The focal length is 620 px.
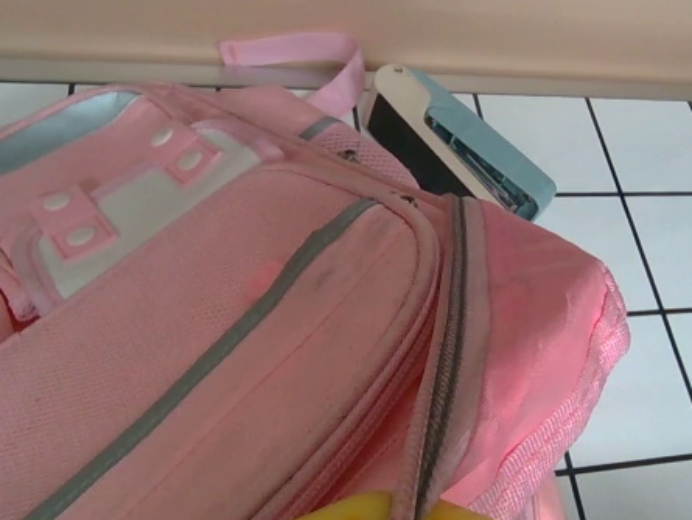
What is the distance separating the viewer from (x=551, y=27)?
1.622 feet

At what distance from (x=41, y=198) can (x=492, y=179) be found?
0.881ft

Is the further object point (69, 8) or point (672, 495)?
point (69, 8)

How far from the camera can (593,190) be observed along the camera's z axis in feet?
1.52

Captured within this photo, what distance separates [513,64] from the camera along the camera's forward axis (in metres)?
0.52

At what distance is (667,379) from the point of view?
0.39 metres

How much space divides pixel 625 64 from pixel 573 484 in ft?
1.22

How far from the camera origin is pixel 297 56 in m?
0.48

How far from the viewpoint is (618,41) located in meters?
0.51

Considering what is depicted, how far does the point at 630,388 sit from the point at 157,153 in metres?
0.32

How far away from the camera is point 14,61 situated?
0.46 m

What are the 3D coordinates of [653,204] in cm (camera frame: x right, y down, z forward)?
(24.0, -4.3, 46.5)

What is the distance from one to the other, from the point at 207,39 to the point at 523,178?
0.26 meters

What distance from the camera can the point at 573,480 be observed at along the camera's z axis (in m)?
0.35

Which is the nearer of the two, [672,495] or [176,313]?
[176,313]

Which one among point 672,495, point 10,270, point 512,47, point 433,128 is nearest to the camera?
point 10,270

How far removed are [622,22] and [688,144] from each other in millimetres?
114

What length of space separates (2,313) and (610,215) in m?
0.40

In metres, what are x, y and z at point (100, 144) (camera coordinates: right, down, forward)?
(-0.123, -0.058, 0.323)

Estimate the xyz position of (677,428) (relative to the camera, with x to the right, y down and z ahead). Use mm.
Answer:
(214, 109, 376)

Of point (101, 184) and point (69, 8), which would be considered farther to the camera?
point (69, 8)

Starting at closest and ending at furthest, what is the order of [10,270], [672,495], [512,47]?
[10,270] → [672,495] → [512,47]

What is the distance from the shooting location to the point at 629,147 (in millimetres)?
491
